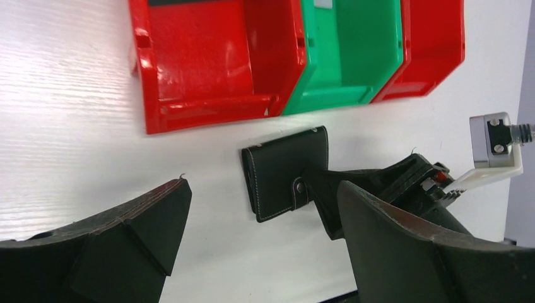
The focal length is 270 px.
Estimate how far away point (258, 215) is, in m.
0.278
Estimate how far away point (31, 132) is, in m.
0.193
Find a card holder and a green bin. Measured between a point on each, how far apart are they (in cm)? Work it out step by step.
Card holder: at (276, 160), depth ≈ 27.4 cm
Green bin: at (353, 33), depth ≈ 30.5 cm
Gap across the image ≈ 16.7 cm
Depth gap = 30.5 − 27.4 = 3.1 cm
Distance = √(gap across the image² + depth gap²) = √(16.7² + 3.1²) = 17.0 cm
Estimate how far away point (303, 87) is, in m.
0.236
